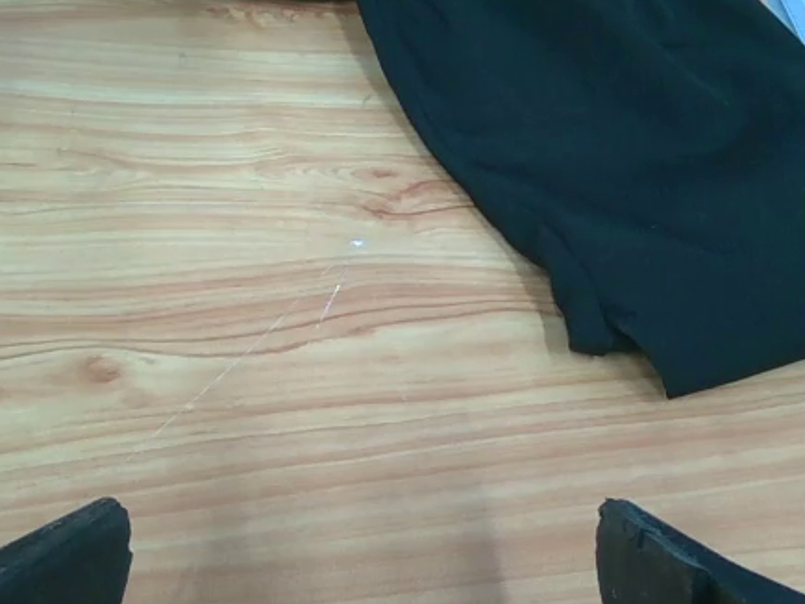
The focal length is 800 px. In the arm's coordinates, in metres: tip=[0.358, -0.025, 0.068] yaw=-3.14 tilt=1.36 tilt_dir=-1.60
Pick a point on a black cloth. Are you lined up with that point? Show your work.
Black cloth: at (652, 162)
Spot straight below the gripper: (330, 595)
Offset right in the image ≈ 0.096 m
Offset up in the image ≈ 0.141 m
Image right, in the arm's axes = (cos(yaw), sin(yaw)) = (cos(-3.14), sin(-3.14)) = (-1.000, -0.002)
Image up, in the arm's axes = (-sin(yaw), cos(yaw)) = (0.002, -1.000)
Move = offset right · image right + offset up · image up = 0.096 · (-1.000, -0.002) + 0.141 · (0.002, -1.000) = (-0.096, -0.141) m
Target = tip + move = (0.358, -0.025) + (-0.096, -0.141) = (0.262, -0.166) m
Length of the move = √((-0.096)² + (-0.141)²) = 0.171 m
Lined up (within 0.02 m)? 0.171 ≥ 0.02, so no
